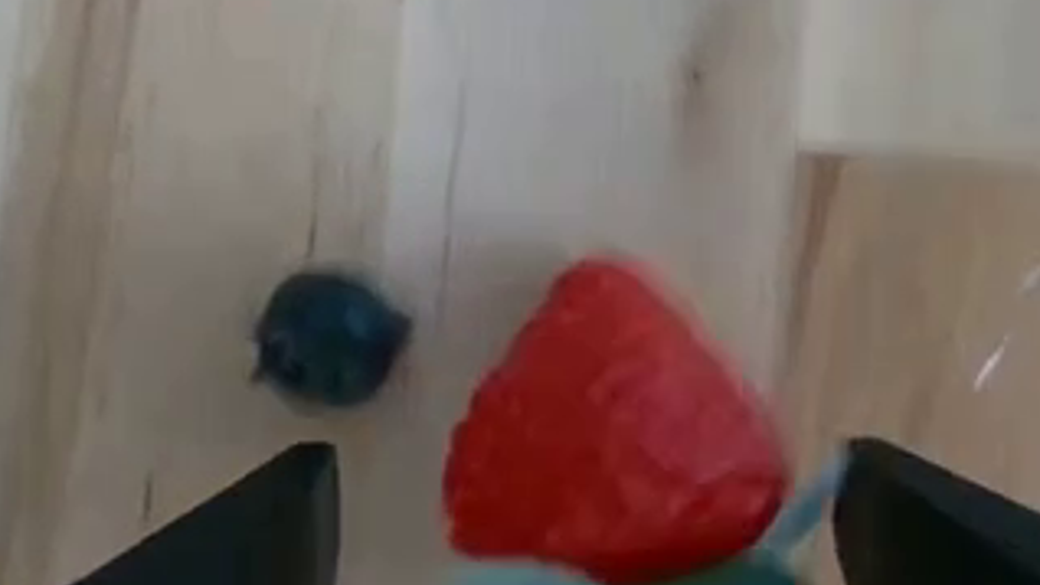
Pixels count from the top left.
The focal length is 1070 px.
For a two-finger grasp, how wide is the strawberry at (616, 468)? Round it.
~3 cm
